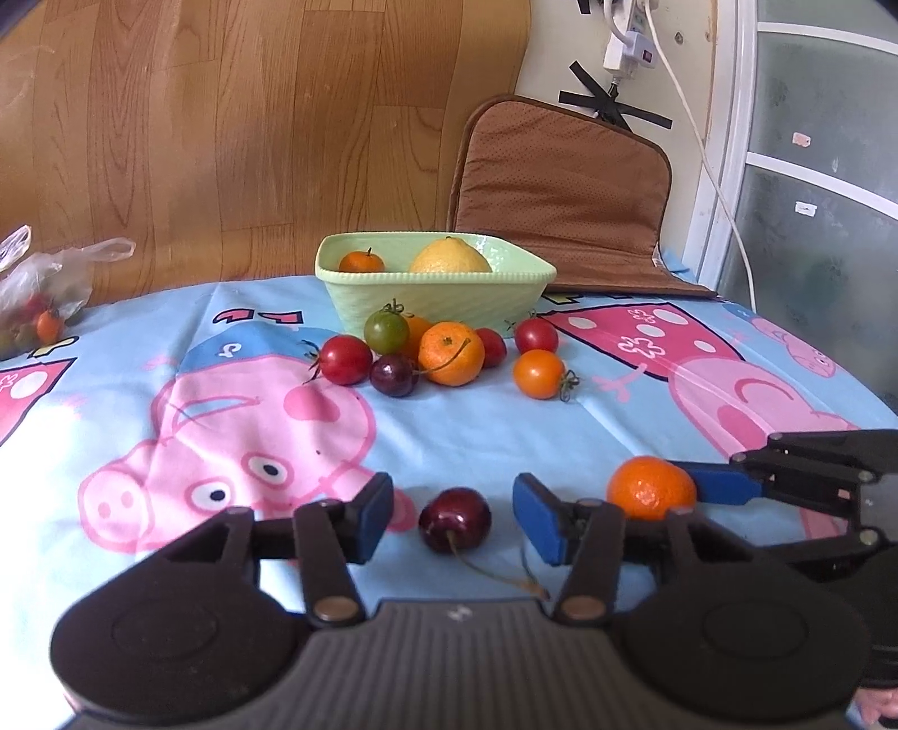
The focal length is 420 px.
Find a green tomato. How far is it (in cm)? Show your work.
Position in the image: (385, 328)
Edge pixels: (369, 317), (403, 346)
Apparent size = √((403 − 369)² + (346 − 317)²) = 45 px
Physical size ≈ 2.5 cm
Depth = focal length × physical size ÷ apparent size = 420 × 2.5 ÷ 45 = 23.3 cm
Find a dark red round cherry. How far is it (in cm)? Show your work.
Position in the image: (459, 510)
Edge pixels: (419, 524), (490, 514)
Apparent size = √((490 − 419)² + (524 − 514)²) = 72 px
Physical size ≈ 2.6 cm
Depth = focal length × physical size ÷ apparent size = 420 × 2.6 ÷ 72 = 15.2 cm
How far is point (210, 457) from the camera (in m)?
0.166
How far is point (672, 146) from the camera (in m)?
0.554
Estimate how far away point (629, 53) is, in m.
0.386
